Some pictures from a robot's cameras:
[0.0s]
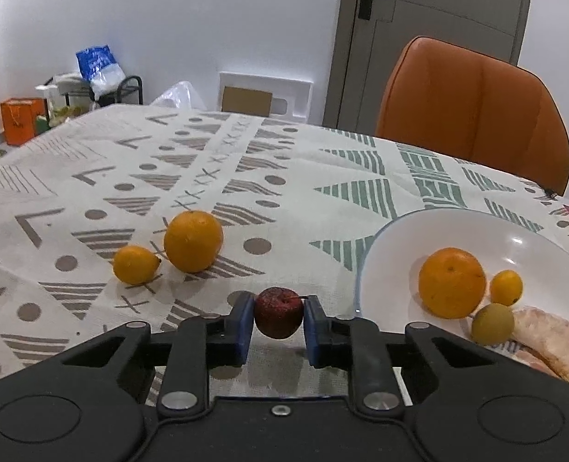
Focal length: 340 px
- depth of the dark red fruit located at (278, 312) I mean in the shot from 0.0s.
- About 129 millimeters.
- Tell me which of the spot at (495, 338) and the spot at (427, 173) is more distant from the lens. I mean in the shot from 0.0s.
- The spot at (427, 173).
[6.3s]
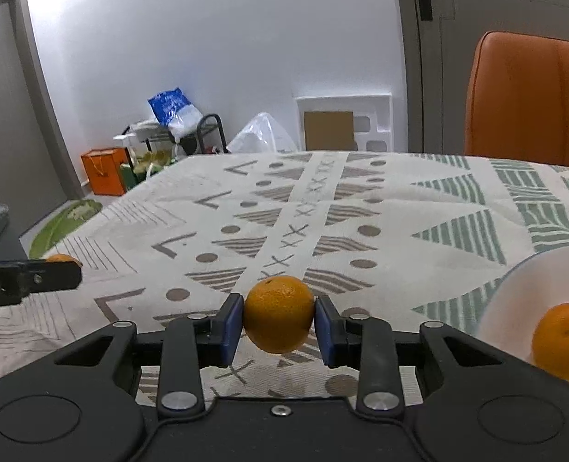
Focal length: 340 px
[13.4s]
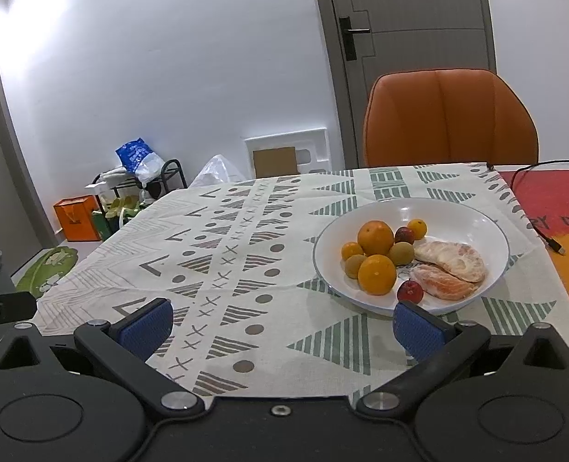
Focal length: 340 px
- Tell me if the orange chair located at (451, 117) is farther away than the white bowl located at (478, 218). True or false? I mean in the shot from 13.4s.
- True.
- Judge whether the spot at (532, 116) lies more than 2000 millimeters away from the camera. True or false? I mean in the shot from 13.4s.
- False.
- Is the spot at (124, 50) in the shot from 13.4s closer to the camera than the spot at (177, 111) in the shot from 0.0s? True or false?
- False.
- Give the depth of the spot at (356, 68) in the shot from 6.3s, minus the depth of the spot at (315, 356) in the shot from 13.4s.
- 1152 millimeters.
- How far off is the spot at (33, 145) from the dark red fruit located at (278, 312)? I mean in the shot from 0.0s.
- About 402 millimeters.
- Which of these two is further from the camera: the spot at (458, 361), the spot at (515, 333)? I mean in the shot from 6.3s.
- The spot at (515, 333).
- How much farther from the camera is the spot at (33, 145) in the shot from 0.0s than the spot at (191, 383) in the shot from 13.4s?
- 63 millimeters.
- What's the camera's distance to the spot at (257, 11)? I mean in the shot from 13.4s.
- About 1541 millimeters.
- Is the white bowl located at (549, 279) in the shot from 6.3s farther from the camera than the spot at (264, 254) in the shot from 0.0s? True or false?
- False.
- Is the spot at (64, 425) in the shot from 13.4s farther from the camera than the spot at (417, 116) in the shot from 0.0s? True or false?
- False.
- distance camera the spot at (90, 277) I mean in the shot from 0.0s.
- About 196 millimeters.
